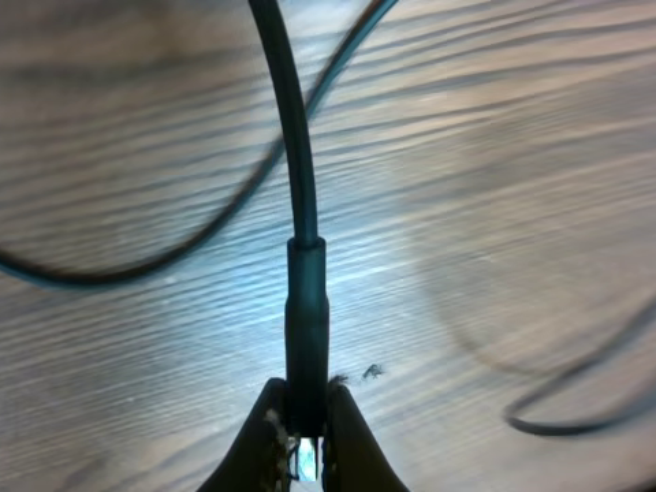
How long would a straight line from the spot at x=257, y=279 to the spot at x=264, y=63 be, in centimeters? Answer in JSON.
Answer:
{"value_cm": 7.7}
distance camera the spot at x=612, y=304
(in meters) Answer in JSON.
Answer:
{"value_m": 0.222}
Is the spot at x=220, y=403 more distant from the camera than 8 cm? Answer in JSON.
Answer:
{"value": true}
